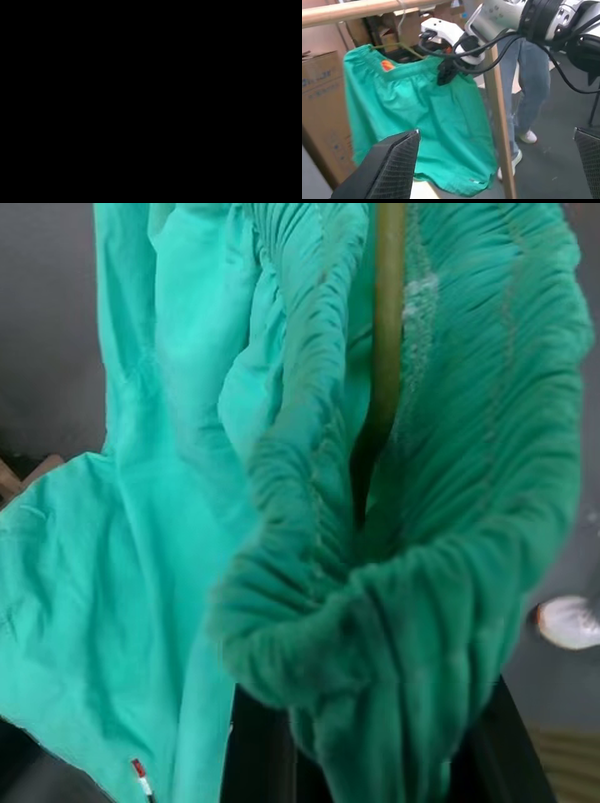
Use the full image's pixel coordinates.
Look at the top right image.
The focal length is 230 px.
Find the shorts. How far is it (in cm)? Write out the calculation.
Position in the image: (427, 126)
Edge pixels: (346, 106), (492, 134)
Size in pixels = sqrt((492 - 346)^2 + (134 - 106)^2) = 149 px
True size: about 28.9 cm
Distance from the camera = focal length * true size / size in pixels = 230 * 28.9 / 149 = 44.6 cm
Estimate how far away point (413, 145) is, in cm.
9.7
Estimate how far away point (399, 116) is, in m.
0.442
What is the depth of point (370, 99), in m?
0.427
